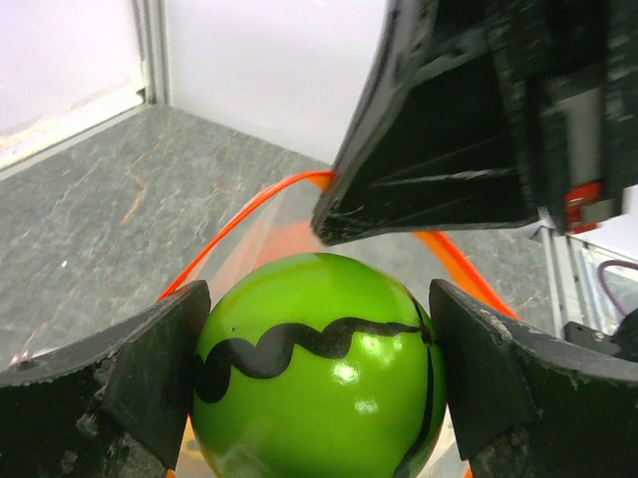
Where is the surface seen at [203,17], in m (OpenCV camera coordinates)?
(-0.197, -0.358, 0.625)

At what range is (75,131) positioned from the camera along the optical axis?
578 mm

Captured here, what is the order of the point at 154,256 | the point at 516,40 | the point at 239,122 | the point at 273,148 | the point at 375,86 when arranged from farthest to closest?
the point at 239,122 > the point at 273,148 > the point at 154,256 > the point at 375,86 > the point at 516,40

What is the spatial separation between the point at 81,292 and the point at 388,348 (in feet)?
1.270

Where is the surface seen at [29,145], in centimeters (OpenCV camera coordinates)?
(-40.7, -12.8, 53.0)

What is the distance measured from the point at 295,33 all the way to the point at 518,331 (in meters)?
0.607

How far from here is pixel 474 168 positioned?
0.383 feet

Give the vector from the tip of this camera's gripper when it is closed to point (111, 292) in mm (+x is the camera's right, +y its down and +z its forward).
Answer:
(-215, 36, 242)

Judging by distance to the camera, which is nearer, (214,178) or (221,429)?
(221,429)

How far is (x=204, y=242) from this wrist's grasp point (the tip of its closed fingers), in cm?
35.1

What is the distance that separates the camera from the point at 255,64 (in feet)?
2.097

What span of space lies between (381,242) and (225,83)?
40.1 cm

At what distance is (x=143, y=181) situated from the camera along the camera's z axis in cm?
52.8

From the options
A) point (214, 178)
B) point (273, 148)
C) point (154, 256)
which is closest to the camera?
point (154, 256)

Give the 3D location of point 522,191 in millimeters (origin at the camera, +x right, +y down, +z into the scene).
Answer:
(62, -15, 121)

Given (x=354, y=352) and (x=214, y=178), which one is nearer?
(x=354, y=352)

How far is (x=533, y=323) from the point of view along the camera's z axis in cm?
48.3

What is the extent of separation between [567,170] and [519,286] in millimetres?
486

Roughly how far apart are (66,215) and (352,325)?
1.559 feet

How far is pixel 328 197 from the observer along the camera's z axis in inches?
5.64

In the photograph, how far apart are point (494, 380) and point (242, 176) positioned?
21.05 inches

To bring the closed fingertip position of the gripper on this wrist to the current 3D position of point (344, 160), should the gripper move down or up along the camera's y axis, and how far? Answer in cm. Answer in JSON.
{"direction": "up", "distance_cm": 4.6}

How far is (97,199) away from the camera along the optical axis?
1.591 ft

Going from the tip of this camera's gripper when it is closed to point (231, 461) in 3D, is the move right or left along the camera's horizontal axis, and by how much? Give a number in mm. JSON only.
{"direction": "left", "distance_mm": 21}

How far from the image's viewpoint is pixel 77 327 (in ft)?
1.172

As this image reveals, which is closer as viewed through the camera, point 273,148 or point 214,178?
point 214,178

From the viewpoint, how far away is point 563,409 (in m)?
0.064
